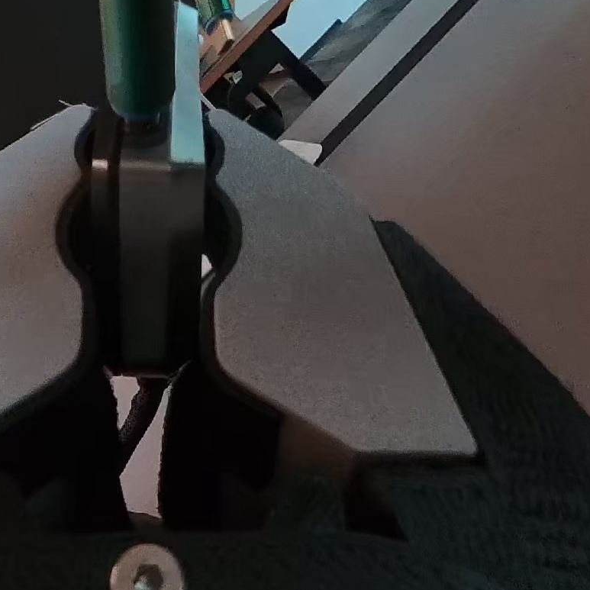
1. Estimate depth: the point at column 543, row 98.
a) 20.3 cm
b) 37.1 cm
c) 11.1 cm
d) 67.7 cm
b
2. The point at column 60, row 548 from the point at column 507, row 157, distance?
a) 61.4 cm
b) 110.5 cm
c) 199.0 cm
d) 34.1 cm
d
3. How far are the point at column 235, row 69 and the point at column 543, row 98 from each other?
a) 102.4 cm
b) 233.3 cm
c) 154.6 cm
c
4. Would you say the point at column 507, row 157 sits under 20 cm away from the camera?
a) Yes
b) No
b
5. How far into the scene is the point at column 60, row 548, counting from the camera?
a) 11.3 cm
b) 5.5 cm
b
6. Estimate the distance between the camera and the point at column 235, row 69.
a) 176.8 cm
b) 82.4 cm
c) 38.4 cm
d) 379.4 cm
a
